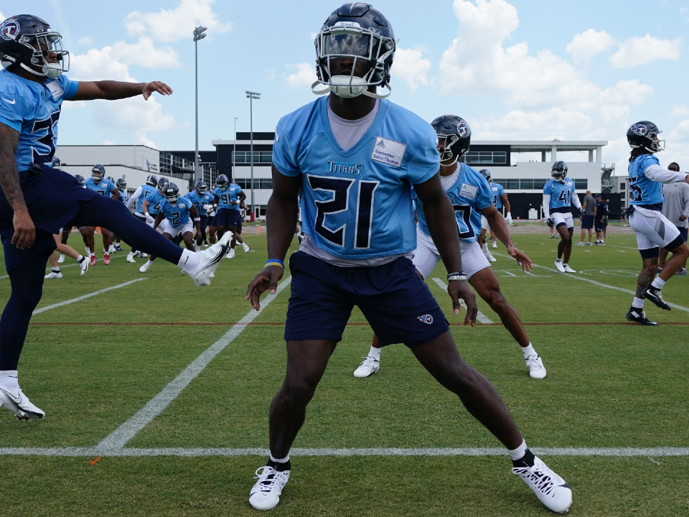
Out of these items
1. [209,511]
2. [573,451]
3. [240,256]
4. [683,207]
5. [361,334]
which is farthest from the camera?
[240,256]

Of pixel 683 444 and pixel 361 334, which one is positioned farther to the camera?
pixel 361 334

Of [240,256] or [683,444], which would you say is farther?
[240,256]

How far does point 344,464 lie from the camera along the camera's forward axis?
11.4 ft

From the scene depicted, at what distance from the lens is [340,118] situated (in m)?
3.02

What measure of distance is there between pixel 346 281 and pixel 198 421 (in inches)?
64.1

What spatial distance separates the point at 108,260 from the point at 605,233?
24.4 meters

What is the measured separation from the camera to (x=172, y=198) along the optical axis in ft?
52.6

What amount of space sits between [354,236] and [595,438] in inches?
73.6

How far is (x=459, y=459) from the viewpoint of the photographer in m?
3.56

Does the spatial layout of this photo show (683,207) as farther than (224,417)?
Yes

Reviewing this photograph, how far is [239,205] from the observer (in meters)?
20.3

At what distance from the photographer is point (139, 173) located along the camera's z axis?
65.4 meters

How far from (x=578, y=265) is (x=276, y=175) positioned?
14625mm

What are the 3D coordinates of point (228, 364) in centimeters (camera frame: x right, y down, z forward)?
(-93, 85, 578)

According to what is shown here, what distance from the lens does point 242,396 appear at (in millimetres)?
4750

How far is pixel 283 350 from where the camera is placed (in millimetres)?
6339

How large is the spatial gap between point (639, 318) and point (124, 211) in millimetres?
5986

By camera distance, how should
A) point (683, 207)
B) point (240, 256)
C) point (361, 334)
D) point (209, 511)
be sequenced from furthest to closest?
point (240, 256) > point (683, 207) > point (361, 334) > point (209, 511)

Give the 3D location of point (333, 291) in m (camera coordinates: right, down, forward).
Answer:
(-0.05, 0.14, 3.08)

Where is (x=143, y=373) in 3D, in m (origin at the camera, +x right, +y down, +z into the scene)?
(-1.52, 0.87, 5.47)

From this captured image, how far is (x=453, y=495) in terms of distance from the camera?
311cm

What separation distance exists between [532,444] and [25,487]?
2466 millimetres
